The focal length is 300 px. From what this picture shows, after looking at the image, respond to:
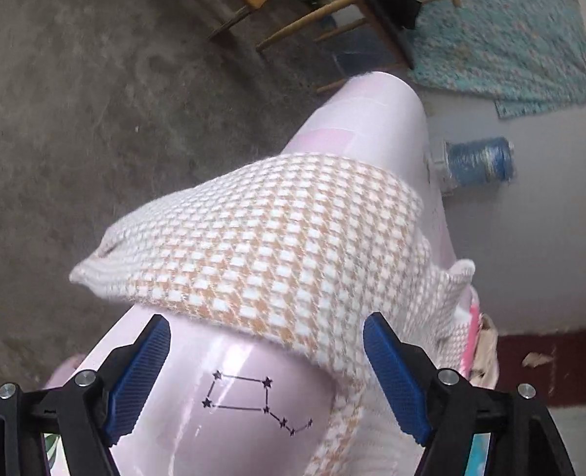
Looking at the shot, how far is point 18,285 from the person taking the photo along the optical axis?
0.359 meters

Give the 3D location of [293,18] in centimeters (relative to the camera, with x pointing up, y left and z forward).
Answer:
(93.7, -2.3, 103.5)

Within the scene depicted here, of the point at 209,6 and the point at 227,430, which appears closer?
the point at 227,430

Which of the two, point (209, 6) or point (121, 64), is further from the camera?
point (209, 6)

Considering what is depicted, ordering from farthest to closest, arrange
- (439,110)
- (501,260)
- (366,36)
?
(501,260), (439,110), (366,36)

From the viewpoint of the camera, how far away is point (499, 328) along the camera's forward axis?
247.9cm

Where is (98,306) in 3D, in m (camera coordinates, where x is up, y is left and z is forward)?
(-0.134, 0.374, 0.482)

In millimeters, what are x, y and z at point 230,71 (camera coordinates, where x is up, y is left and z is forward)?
(486, 174, 766)

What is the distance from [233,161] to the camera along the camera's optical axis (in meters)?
0.768

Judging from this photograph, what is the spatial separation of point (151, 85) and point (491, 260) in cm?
243.9

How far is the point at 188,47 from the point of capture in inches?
25.43

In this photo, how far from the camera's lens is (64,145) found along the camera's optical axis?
0.430 metres

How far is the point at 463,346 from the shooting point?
0.445 m

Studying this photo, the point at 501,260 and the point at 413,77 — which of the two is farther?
the point at 501,260

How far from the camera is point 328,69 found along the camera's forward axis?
1203mm

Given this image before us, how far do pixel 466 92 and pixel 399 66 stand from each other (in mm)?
739

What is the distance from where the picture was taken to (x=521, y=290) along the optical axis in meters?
2.043

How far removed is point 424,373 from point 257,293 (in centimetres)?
9.1

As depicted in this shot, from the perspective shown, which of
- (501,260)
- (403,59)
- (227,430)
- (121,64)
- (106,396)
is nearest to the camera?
(106,396)

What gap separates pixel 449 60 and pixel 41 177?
174.2cm

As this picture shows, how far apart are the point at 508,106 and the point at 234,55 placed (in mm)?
1470

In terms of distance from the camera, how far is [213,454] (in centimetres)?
11.5

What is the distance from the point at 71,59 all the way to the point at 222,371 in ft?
2.157
